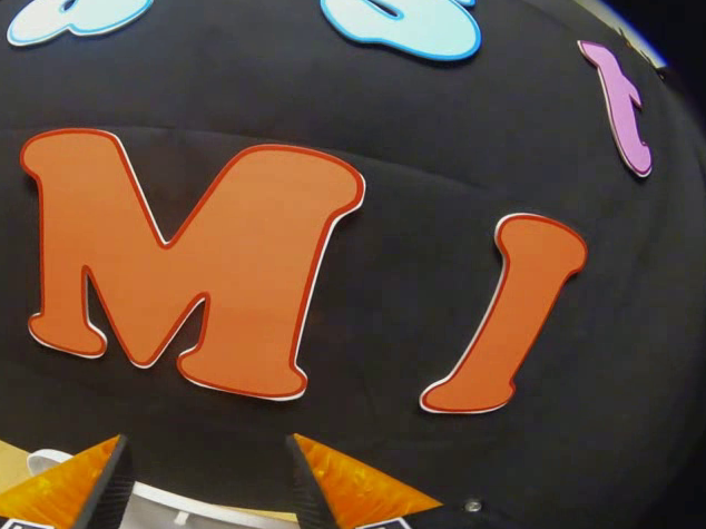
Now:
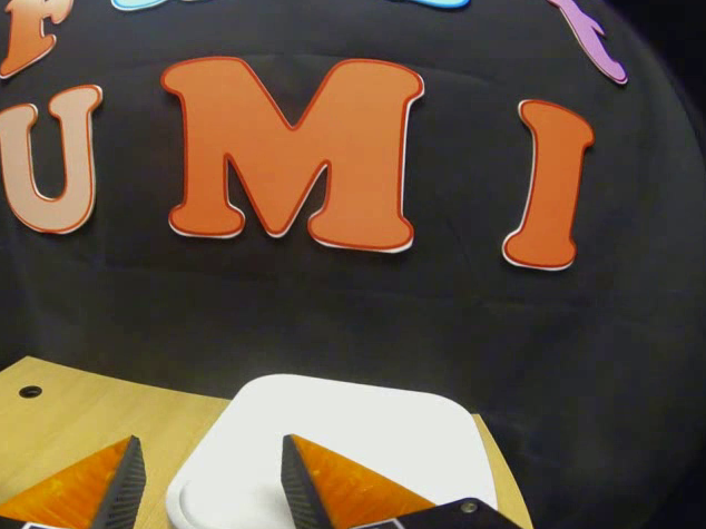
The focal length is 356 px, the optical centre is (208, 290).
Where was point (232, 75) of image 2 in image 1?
[99, 158]
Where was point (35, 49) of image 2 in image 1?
out of view
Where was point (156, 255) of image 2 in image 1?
[24, 353]
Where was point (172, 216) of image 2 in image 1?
[31, 323]
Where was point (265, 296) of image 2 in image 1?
[129, 415]
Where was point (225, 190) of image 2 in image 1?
[84, 308]
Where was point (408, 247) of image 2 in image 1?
[298, 397]
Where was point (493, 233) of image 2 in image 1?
[414, 380]
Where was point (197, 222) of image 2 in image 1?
[56, 335]
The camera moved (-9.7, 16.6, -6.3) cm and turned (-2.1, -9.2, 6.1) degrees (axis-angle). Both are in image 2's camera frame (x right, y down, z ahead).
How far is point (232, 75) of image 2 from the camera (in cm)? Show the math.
Same point in image 1: (99, 158)
Lens distortion: too large to triangulate
Depth ≈ 38.1 cm
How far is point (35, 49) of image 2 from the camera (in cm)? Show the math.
Same point in image 1: out of view, so can't triangulate
Depth ≈ 44.1 cm
